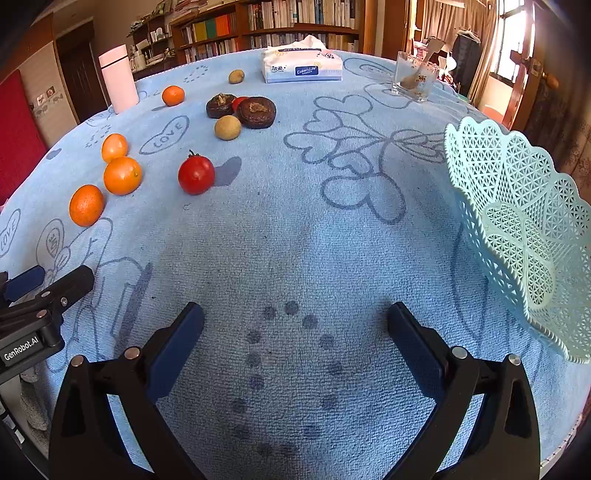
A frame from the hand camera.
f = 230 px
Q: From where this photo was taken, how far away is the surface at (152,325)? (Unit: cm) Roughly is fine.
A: 10 cm.
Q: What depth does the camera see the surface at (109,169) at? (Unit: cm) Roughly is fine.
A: 15 cm.
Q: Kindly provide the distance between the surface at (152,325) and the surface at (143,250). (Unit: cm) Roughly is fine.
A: 6 cm.
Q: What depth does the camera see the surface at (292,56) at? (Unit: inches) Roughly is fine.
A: 10 in.
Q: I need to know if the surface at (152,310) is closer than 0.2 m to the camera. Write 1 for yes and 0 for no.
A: 1
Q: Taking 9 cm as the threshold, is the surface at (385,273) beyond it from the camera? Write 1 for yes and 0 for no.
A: 1
